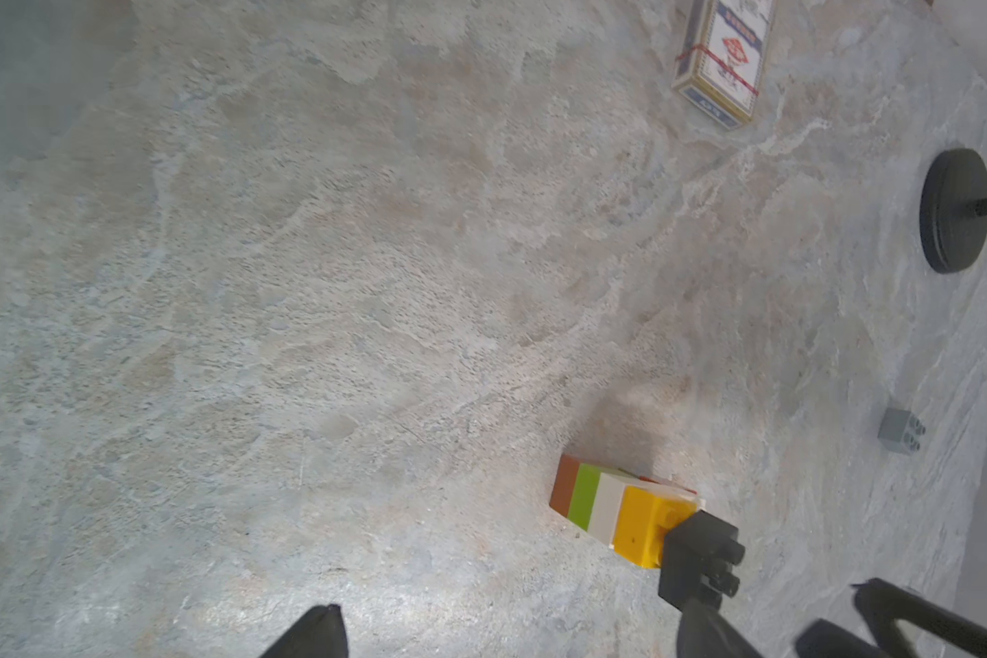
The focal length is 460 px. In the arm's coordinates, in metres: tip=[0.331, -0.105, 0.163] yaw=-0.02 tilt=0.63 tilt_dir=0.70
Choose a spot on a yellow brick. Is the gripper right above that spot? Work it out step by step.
Yellow brick: at (653, 514)
Where the gripper would land: (367, 453)
Error right in the picture: about 0.112 m
Error up in the picture: about -0.024 m
Picture right, in the arm's axes = (cos(yaw), sin(yaw)) = (cos(-0.02), sin(-0.02)) = (1.000, -0.020)
Picture up, in the arm's axes = (-sin(yaw), cos(yaw)) = (0.020, 1.000)
Move = error right * picture right + error up * picture up = 0.112 * (1.000, -0.020) + (-0.024) * (0.020, 1.000) = (0.112, -0.026) m
Target = tip + move = (0.331, -0.105) + (0.112, -0.026) = (0.443, -0.131) m
Length of the move = sqrt(0.112^2 + (-0.026)^2) = 0.115 m
Lined up (within 0.02 m)? 0.115 >= 0.02, so no
